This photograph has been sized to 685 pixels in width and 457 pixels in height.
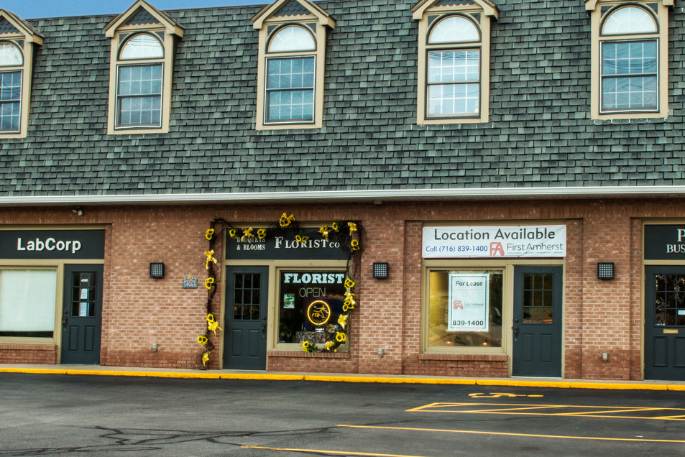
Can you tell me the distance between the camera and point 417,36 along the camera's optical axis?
2176 centimetres

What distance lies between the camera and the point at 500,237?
2103cm

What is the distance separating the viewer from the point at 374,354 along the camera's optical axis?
2148 centimetres

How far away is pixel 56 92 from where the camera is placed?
23554 millimetres

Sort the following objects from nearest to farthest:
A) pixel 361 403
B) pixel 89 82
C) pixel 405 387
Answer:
pixel 361 403
pixel 405 387
pixel 89 82

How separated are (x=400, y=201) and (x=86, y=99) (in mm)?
7427

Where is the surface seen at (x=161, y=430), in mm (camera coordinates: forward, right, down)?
(12821, -2174, 2421)

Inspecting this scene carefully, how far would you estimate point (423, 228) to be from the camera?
21.5m

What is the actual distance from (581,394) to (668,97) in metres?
6.06

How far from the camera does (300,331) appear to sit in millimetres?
22145

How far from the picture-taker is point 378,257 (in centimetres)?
2152

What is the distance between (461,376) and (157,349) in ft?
21.1

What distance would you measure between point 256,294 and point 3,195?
5909 mm

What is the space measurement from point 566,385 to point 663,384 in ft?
5.68

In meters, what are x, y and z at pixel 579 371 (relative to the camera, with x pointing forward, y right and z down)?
(20.50, 4.48, 2.69)

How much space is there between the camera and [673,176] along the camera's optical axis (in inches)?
777

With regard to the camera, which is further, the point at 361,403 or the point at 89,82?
the point at 89,82

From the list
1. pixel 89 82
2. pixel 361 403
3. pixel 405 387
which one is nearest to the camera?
pixel 361 403

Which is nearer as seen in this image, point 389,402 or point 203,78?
point 389,402

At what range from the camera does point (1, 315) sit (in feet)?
78.1

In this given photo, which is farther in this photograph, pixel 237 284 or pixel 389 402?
pixel 237 284

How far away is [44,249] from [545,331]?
35.8 ft

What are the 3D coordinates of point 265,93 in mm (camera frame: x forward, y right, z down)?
(22330, -1623, -2853)
